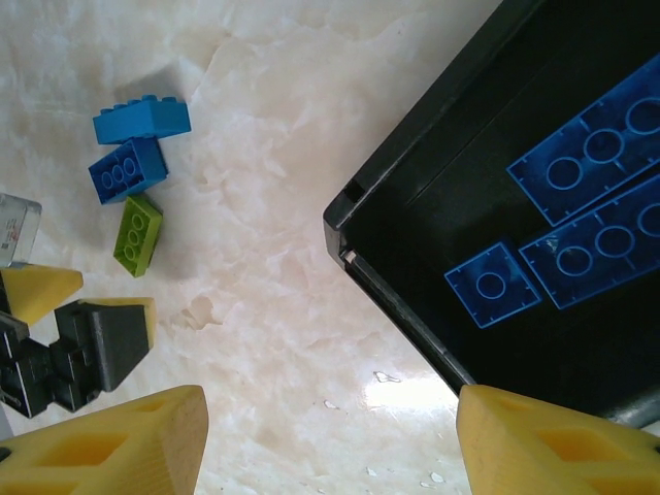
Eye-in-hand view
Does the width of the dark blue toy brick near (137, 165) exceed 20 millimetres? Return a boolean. true
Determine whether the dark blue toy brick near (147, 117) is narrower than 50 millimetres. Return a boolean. true
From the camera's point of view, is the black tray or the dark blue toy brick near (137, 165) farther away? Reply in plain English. Farther: the dark blue toy brick
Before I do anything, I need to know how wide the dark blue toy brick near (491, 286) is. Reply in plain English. Close to 30 millimetres.
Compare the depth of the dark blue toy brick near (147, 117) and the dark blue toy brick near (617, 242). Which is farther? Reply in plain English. Probably the dark blue toy brick near (147, 117).
